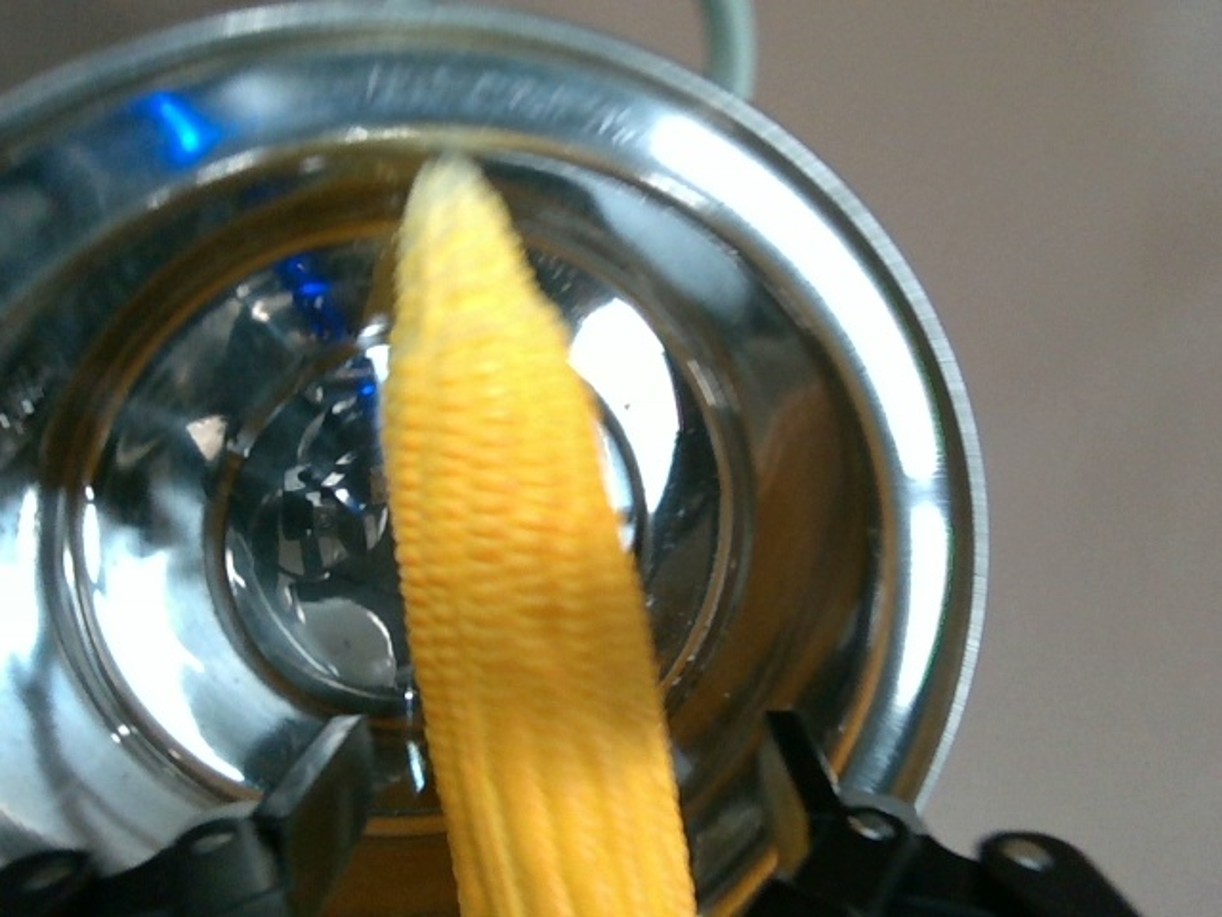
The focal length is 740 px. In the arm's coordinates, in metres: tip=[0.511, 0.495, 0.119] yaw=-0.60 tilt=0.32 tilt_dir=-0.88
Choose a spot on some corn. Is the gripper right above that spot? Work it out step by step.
Corn: pixel (527, 625)
Going straight down, the gripper lands at: (567, 730)
Offset right in the image ≈ -0.008 m
Offset up in the image ≈ 0.026 m
Image right, in the arm's axes = (cos(yaw), sin(yaw)) = (cos(-0.60), sin(-0.60)) = (0.825, -0.565)
Image up, in the arm's axes = (-sin(yaw), cos(yaw)) = (0.565, 0.825)
Move = offset right * image right + offset up * image up = -0.008 * (0.825, -0.565) + 0.026 * (0.565, 0.825) = (0.008, 0.026) m
Goal = tip + move = (0.511, 0.495) + (0.008, 0.026) = (0.519, 0.521) m
Length of the move = sqrt(0.008^2 + 0.026^2) = 0.027 m
Lined up (within 0.02 m)? 0.027 >= 0.02, so no
